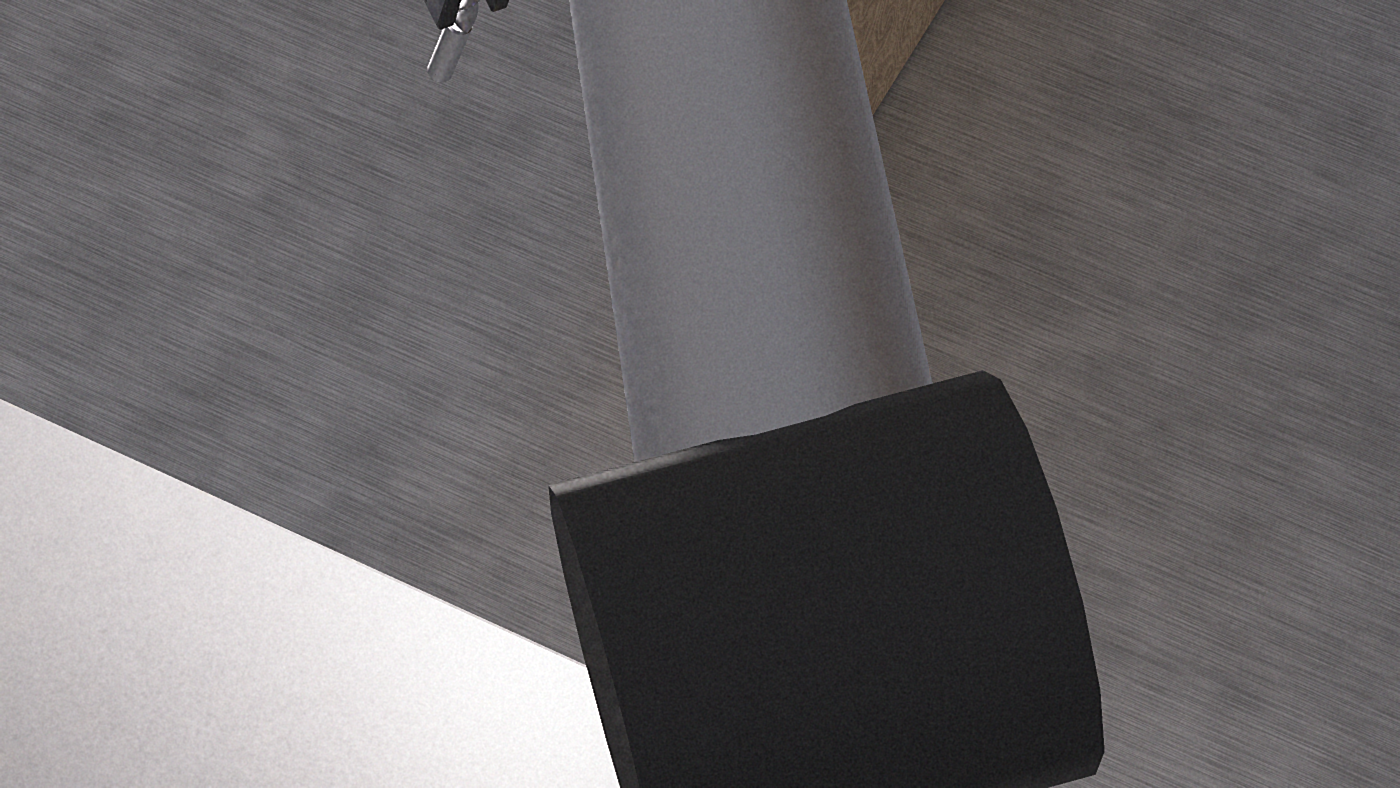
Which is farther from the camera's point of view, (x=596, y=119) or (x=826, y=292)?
(x=596, y=119)

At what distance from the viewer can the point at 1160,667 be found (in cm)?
259.5

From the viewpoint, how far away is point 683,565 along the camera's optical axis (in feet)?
2.627

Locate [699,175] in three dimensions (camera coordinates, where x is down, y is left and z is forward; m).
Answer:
(-0.047, 0.000, 0.899)

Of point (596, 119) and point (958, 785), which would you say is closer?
point (958, 785)

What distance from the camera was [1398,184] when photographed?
277.4cm

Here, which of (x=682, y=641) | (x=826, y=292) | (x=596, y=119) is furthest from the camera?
(x=596, y=119)

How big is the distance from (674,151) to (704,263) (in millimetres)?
40

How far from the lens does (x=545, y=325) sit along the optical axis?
275.4cm

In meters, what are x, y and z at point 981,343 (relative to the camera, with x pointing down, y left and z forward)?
(-0.033, -0.182, 2.727)

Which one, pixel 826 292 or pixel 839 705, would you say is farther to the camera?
pixel 826 292

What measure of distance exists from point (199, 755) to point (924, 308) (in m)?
1.236

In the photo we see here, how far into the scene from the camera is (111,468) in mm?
1637

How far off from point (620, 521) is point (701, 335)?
6.8cm

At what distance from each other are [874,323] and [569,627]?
177.7cm

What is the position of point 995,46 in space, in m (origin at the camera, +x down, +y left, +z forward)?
(-0.235, -0.200, 2.852)

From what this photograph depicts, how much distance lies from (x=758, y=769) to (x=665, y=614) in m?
0.035

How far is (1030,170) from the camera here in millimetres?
2797

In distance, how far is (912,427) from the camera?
81.9 centimetres

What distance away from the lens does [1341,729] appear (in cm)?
256.5

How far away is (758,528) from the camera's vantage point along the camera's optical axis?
2.638ft

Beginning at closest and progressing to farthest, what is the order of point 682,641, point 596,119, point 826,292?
point 682,641 → point 826,292 → point 596,119

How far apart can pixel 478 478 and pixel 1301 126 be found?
59.8 centimetres
